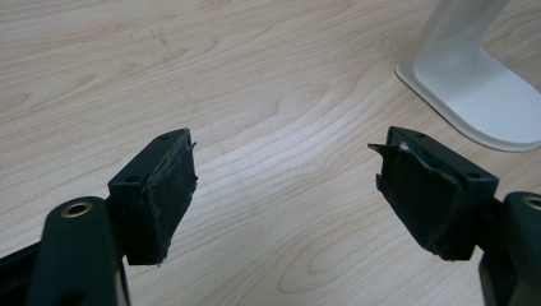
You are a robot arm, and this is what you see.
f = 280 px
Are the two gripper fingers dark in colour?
Yes, they are.
Tell me the distance from the viewpoint to the surface at 89,154. Use cm. Roughly is fine. Digits only.
20
which is nearer, the white stand at 476,96 or the surface at 453,276
surface at 453,276
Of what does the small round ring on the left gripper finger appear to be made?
It appears to be made of brass-coloured metal.
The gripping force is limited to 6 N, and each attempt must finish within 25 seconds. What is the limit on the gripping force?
6 N
How far would I have to move to get from the white stand at 476,96 to the surface at 453,276 in a straight line (cm)? Roughly is fine. Digits only.
17
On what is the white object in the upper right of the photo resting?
On the light wood-grain surface.
